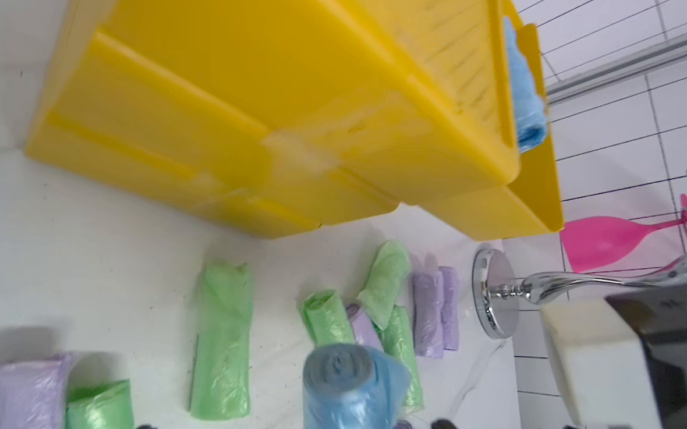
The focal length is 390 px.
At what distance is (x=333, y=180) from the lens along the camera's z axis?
237 millimetres

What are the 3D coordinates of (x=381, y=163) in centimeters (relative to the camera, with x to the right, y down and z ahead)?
(1.8, -2.6, 21.5)

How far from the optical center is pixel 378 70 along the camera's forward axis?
149 mm

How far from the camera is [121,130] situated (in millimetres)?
186

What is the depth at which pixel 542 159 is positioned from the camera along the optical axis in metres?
0.350

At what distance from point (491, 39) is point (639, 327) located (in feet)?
0.571

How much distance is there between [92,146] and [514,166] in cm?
23.3

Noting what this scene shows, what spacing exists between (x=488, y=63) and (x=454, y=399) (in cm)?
49.1

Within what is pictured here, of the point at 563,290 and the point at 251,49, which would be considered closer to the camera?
the point at 251,49

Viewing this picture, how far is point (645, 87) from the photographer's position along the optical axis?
806 mm

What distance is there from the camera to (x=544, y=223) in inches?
12.19

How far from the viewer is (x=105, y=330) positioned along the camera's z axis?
243mm

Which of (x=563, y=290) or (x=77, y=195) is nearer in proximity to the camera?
(x=77, y=195)

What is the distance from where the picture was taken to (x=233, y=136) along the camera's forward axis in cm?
19.1

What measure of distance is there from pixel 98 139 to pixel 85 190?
0.238ft

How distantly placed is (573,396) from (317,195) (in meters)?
0.167

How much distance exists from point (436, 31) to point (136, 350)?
260 millimetres

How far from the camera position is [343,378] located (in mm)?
160

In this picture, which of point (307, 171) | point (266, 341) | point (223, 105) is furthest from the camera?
point (266, 341)

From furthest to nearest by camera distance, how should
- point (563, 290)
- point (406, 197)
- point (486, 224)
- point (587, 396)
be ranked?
point (563, 290) > point (486, 224) > point (406, 197) > point (587, 396)

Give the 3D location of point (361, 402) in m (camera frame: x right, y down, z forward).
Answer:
(0.006, 0.069, 0.156)

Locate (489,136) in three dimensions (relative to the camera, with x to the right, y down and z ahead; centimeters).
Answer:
(7.0, -3.6, 20.9)
